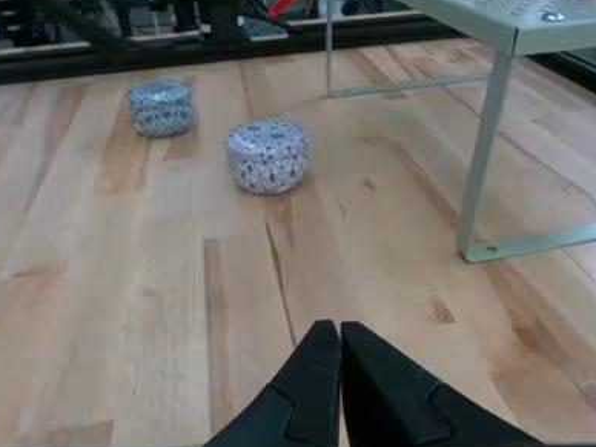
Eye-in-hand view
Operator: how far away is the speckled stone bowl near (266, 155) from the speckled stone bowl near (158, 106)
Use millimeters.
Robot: Roughly 160 mm
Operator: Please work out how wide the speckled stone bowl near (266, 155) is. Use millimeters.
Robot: Roughly 58 mm
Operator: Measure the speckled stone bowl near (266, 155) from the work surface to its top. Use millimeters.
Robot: Roughly 42 mm
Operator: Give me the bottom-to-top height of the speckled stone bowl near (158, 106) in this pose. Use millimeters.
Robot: Roughly 41 mm
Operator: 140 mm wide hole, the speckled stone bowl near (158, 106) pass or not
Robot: Yes
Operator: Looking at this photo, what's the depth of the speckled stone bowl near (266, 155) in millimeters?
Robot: Roughly 355 mm
